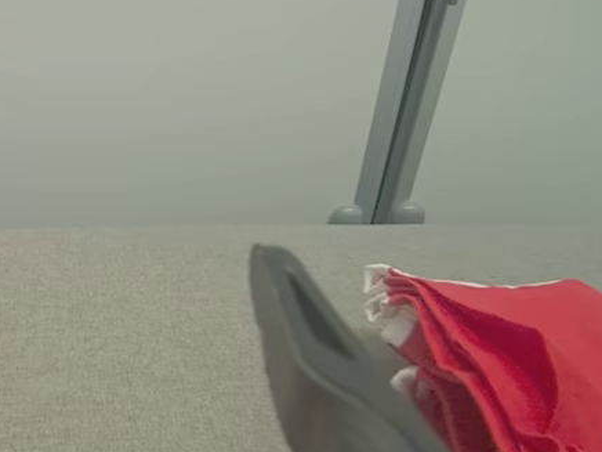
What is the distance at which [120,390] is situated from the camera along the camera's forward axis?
29.8 cm

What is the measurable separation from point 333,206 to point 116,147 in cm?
26.6

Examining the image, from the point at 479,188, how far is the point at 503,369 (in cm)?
62.7

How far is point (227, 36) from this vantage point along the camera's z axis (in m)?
0.680

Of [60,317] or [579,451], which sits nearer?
[579,451]

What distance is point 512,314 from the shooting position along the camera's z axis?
327mm

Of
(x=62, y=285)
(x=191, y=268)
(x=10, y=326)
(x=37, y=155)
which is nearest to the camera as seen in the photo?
(x=10, y=326)

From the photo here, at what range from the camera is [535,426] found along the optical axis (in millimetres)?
253

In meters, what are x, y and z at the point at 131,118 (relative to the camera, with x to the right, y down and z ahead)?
(-0.173, -0.112, 0.685)

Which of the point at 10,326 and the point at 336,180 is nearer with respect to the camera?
the point at 10,326

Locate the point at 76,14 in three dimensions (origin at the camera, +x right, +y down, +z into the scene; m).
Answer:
(-0.211, -0.203, 0.619)

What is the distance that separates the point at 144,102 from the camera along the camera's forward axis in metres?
0.683

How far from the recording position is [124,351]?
0.324 metres

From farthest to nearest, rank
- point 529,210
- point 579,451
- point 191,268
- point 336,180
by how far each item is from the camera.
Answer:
point 529,210
point 336,180
point 191,268
point 579,451

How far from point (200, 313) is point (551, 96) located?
0.600m

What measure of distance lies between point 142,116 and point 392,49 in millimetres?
269

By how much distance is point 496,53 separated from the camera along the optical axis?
79.0 centimetres

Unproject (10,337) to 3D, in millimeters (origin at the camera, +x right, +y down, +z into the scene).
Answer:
(-144, 57, 319)

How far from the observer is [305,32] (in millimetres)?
707

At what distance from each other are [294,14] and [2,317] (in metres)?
0.467

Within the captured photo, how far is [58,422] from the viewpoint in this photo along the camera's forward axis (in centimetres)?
27.4

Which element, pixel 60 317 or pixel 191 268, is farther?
pixel 191 268

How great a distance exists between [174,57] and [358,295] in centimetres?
37.1
